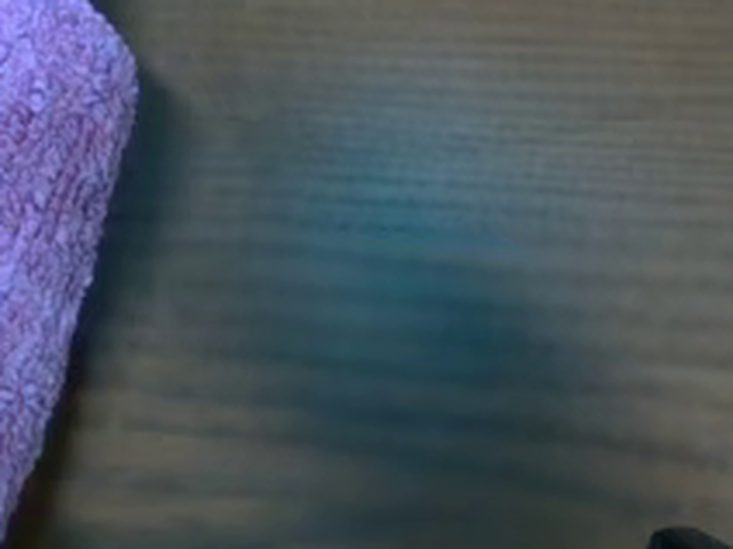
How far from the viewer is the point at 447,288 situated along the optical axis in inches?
8.35

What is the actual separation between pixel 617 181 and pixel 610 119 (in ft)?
0.047

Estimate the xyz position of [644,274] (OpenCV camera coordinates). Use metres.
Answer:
(0.048, -0.001, 0.219)

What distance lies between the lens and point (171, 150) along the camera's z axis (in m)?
0.218

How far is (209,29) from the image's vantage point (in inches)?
9.16

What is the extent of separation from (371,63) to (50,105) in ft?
0.306

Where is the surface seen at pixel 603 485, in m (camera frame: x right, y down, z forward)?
(0.036, 0.034, 0.200)

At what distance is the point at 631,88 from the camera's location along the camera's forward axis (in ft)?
0.784

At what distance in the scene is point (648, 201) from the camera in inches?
8.92

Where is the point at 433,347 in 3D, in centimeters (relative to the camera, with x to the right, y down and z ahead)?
(1.0, 1.2, 20.7)

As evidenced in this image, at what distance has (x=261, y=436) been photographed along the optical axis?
0.637 feet

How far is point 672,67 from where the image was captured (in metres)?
0.242

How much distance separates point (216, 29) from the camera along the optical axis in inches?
9.17

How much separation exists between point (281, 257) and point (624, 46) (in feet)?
0.282

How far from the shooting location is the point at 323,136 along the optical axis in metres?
0.224

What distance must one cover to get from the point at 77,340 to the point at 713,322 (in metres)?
0.111

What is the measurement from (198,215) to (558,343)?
0.067 meters
